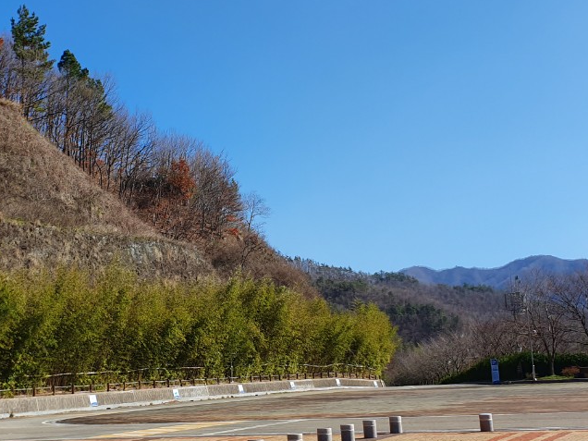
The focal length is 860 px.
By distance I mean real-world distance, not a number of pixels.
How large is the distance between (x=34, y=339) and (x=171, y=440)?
1525cm

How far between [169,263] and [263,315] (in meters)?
9.97

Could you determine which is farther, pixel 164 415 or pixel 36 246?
pixel 36 246

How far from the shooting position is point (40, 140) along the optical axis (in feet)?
207

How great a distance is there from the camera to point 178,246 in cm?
5869

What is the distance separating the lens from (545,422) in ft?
59.2

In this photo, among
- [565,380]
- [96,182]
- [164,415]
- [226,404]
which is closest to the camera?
[164,415]

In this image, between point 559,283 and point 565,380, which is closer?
point 565,380

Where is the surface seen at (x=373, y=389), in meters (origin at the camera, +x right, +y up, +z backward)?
(4.35, -9.45, -48.46)

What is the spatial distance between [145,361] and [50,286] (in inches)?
282

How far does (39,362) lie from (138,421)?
9577mm

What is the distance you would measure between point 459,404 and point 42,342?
15.1 m

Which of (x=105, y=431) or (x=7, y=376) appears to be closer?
(x=105, y=431)

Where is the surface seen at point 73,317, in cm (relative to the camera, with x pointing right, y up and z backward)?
(-853, -376, -3264)

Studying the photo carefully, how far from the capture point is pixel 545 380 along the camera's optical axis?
50663 millimetres

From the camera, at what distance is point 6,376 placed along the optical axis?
30581mm

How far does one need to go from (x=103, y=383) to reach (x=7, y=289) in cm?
782

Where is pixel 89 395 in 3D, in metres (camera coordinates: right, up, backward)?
(-7.54, -6.43, -31.12)

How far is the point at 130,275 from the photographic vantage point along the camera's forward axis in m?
43.6

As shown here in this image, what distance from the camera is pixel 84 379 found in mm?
34346

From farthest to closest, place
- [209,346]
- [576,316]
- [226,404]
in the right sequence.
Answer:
[576,316] > [209,346] > [226,404]

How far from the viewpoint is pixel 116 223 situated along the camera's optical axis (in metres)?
60.7

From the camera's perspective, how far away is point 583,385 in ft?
131
